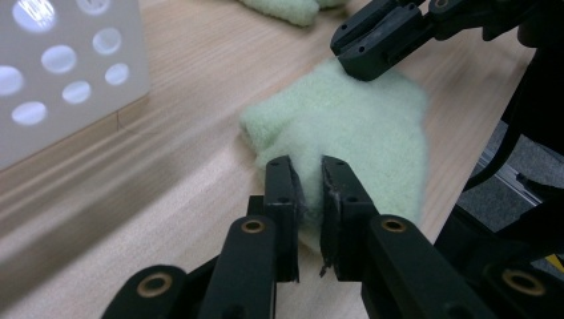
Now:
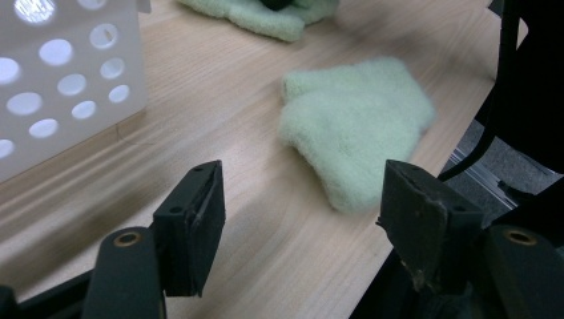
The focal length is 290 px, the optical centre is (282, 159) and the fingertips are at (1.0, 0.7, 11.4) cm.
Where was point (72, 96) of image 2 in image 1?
[61, 74]
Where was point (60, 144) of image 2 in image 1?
[52, 133]
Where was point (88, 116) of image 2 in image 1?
[83, 100]
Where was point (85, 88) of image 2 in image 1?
[77, 66]
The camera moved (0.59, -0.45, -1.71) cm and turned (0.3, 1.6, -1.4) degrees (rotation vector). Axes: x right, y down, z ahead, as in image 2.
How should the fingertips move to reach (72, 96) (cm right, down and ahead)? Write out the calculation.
In image 1: (61, 74)
Lens distortion: small
Corrected for the turn = (61, 74) rotated by (-0.3, -1.6, 1.4) degrees = (50, 68)
Shift in y = 68 - 96 = -28 px
Pixels from centre = 68 - 159 = -91 px
Depth = (focal length × move down - pixels from centre × move ahead) / shift = (290 × (-0.45) - (-91) × (-1.71)) / (-28) = (-130.5 - 155.61) / (-28) = -286.11 / (-28) = 10.2 cm
Right of the camera = (x - centre x) × depth / focal length = (72 - 282) × 10.2 / 290 = -7.4 cm
Down from the camera = (y - centre y) × depth / focal length = (96 - 159) × 10.2 / 290 = -2.2 cm
From the fingertips = (right, down, depth) - fingertips = (-7.4, -2.2, 10.2) - (1.0, 0.7, 11.4) = (-8.4, -2.9, -1.2) cm
Would closing now pinch that exact spot? no
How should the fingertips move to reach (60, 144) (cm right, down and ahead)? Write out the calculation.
In image 1: (52, 133)
Lens distortion: small
Corrected for the turn = (52, 133) rotated by (-0.3, -1.6, 1.4) degrees = (39, 128)
Shift in x = 39 - 60 = -21 px
Pixels from centre = 39 - 282 = -243 px
Depth = (focal length × move right - pixels from centre × move ahead) / shift = (290 × 0.59 - (-243) × (-1.71)) / (-21) = (171.1 - 415.53) / (-21) = -244.43 / (-21) = 11.6 cm
Right of the camera = (x - centre x) × depth / focal length = (60 - 282) × 11.6 / 290 = -8.9 cm
Down from the camera = (y - centre y) × depth / focal length = (144 - 159) × 11.6 / 290 = -0.6 cm
From the fingertips = (right, down, depth) - fingertips = (-8.9, -0.6, 11.6) - (1.0, 0.7, 11.4) = (-9.9, -1.3, 0.2) cm
Would closing now pinch that exact spot? no
